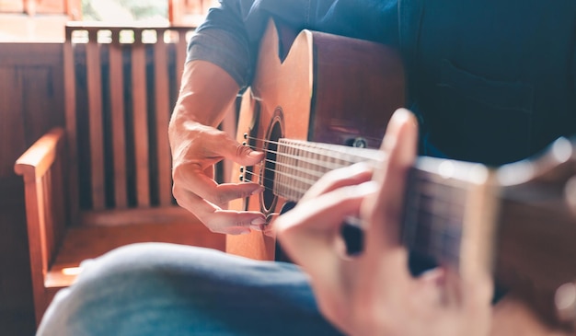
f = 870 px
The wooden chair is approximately 0.54 m in width.
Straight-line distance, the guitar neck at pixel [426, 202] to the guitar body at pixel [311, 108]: 0.45 m.
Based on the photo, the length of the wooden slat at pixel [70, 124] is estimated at 0.48 m.
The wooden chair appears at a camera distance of 2.31 m.
